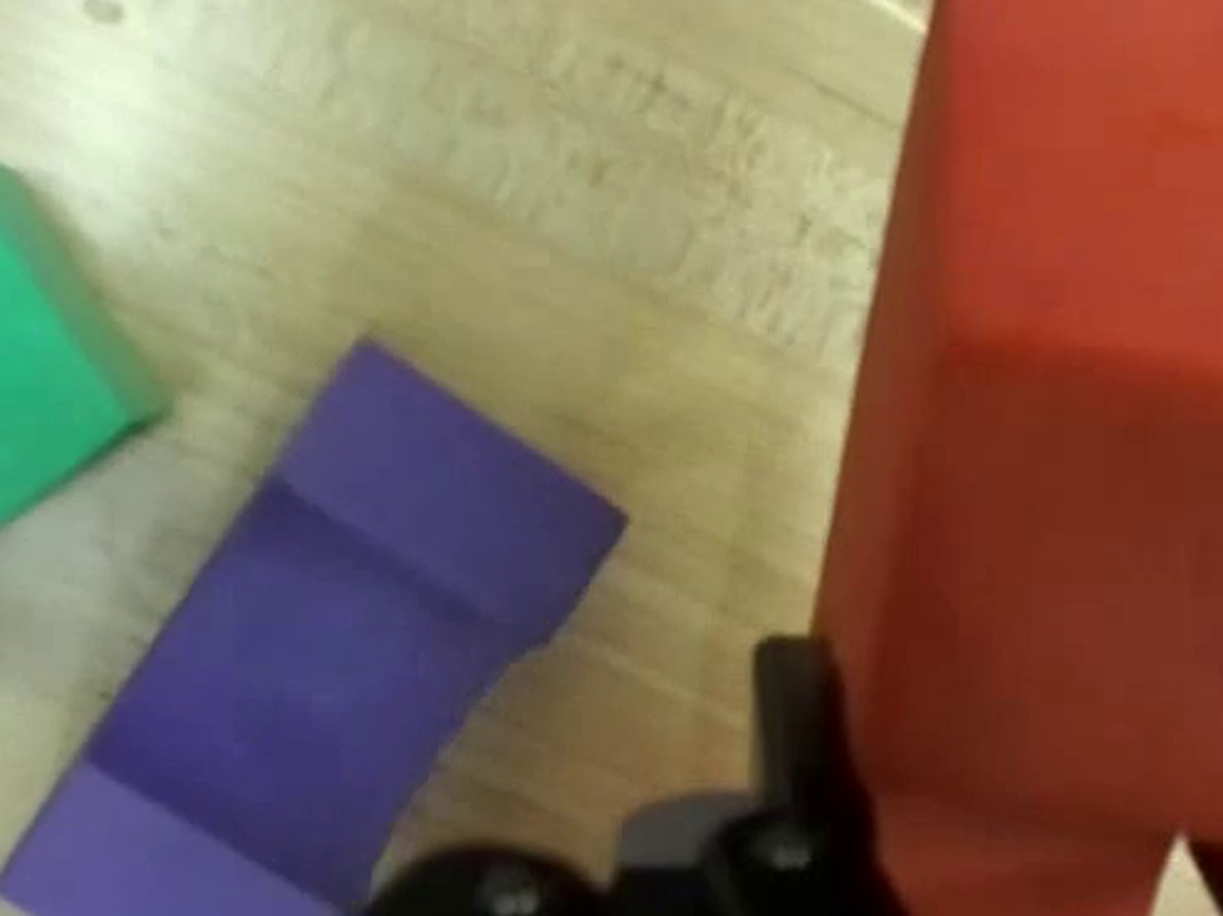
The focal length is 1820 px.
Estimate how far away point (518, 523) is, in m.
0.20
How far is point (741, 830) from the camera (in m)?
0.13
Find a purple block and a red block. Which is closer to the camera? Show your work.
Purple block: pixel (417, 543), depth ≈ 20.4 cm
Red block: pixel (1219, 412), depth ≈ 10.5 cm
Compare the depths: 10.5 < 20.4
Closer: red block
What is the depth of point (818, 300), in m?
0.25
